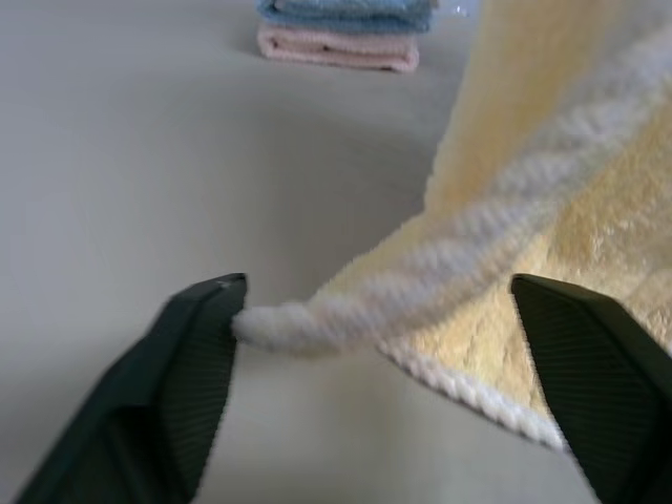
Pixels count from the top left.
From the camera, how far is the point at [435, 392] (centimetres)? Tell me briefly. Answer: Around 14.0 centimetres.
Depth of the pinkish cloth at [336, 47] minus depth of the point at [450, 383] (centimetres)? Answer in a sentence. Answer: The pinkish cloth at [336, 47] is 21.3 centimetres farther back.
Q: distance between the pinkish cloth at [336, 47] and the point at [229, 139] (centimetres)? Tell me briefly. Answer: roughly 16.5 centimetres
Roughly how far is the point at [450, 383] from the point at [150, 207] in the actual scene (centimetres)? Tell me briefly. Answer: About 15.5 centimetres, straight-line.
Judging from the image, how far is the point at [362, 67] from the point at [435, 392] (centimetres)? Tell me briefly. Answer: Around 31.8 centimetres, point to point.
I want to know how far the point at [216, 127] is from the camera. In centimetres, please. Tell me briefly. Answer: Somewhere near 25.7 centimetres.
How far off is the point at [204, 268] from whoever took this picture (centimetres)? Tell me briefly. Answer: Depth: 17.2 centimetres.
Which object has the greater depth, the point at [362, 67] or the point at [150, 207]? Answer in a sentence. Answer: The more distant is the point at [362, 67].
